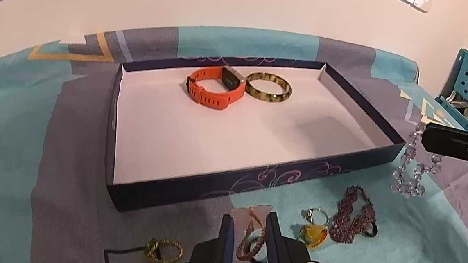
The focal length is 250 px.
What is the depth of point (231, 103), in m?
0.277
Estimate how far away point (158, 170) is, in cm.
20.1
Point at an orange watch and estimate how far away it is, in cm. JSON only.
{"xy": [233, 80], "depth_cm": 29.0}
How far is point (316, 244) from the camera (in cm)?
17.5
